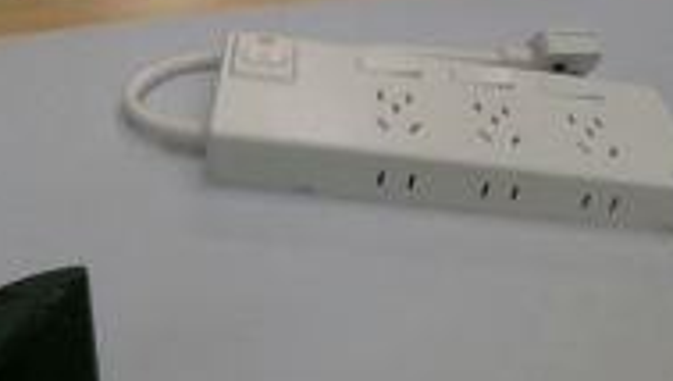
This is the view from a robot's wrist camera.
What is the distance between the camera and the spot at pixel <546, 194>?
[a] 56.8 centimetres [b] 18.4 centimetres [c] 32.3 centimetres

c

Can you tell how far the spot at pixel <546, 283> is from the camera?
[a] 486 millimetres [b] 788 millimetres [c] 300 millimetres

c

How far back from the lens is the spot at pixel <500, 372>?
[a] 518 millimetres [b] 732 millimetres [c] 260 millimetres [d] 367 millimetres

c

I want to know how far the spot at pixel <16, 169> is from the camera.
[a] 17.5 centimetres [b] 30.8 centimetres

b

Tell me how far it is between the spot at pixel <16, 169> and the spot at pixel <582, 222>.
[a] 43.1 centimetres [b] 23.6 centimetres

b

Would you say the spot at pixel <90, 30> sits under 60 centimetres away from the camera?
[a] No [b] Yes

b

